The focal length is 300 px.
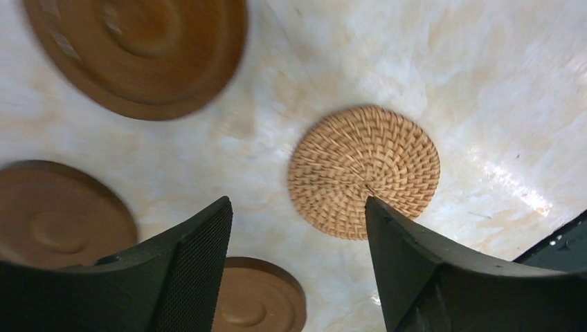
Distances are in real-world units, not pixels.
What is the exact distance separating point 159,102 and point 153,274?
0.12 m

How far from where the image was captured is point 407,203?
0.21 metres

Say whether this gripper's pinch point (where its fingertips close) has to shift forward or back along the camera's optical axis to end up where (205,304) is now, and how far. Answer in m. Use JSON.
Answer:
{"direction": "back", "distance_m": 0.043}

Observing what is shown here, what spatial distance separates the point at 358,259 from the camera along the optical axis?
23.7 cm

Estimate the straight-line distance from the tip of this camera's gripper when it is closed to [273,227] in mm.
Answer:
79

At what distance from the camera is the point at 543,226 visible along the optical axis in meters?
0.22

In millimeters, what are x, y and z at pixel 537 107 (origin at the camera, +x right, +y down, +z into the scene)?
(145, -35, 179)

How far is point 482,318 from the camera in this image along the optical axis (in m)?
0.06

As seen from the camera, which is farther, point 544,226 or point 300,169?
point 544,226

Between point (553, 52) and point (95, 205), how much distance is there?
295 mm

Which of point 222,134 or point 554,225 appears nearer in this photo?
point 222,134

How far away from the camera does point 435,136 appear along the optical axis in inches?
7.38

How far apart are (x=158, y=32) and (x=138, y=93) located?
3.4 centimetres

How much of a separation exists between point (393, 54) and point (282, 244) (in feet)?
0.50

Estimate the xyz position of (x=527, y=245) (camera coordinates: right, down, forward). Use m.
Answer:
(0.179, 0.062, 0.231)

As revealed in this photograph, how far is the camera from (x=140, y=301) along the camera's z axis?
0.207 feet

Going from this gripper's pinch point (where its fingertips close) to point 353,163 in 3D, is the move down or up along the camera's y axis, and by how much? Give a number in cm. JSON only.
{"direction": "up", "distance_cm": 2.1}

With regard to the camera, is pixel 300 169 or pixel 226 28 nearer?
pixel 226 28

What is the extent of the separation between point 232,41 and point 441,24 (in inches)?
4.35

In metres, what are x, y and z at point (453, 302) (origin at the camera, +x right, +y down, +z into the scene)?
(0.035, 0.031, 0.067)

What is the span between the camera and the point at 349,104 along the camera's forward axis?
177 mm

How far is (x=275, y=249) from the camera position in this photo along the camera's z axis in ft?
0.76

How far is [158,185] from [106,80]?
0.07 metres

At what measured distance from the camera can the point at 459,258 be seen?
0.245ft

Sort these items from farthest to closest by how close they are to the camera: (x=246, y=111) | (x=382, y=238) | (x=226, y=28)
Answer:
(x=246, y=111)
(x=226, y=28)
(x=382, y=238)

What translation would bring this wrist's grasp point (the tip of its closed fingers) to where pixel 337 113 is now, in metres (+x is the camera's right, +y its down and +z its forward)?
(0.023, -0.051, 0.030)

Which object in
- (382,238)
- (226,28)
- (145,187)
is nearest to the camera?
(382,238)
